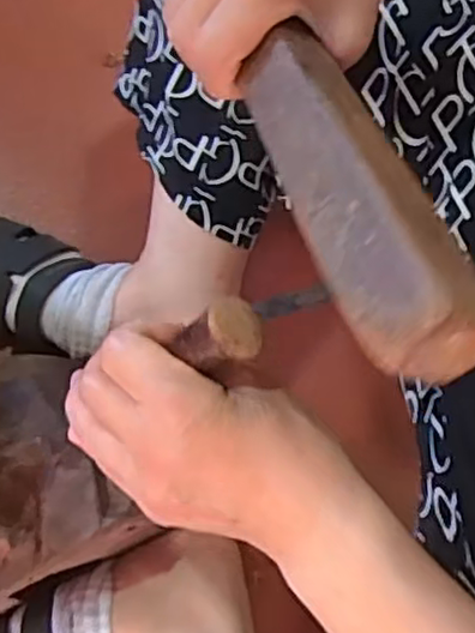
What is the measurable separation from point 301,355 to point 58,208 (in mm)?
234

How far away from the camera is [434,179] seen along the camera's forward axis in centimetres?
43.6

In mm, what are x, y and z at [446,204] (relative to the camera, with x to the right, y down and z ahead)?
(114, -63, 432)

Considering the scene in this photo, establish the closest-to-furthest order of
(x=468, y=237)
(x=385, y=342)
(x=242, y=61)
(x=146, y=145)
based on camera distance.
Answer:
(x=385, y=342) < (x=242, y=61) < (x=468, y=237) < (x=146, y=145)

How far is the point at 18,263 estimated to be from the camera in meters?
0.55

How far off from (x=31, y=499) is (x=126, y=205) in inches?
10.98

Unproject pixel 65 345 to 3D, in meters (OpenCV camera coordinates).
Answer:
(-0.121, 0.019, 0.536)

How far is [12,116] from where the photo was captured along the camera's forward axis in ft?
2.14

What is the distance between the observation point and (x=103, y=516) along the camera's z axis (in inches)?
16.77

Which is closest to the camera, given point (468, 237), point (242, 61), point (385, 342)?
point (385, 342)

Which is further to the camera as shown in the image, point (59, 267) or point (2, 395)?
point (59, 267)

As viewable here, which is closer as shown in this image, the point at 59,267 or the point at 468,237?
the point at 468,237

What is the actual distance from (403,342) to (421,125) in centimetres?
24.1

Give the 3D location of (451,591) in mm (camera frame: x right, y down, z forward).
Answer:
(79, 101, 319)

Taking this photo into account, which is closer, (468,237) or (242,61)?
(242,61)

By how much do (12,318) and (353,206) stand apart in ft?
1.17

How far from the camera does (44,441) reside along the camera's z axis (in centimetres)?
43.6

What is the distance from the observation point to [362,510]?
32.6cm

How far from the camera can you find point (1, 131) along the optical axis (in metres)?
0.65

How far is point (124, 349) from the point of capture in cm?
33.6

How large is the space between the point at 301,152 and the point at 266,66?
4.9cm

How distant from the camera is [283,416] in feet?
1.10
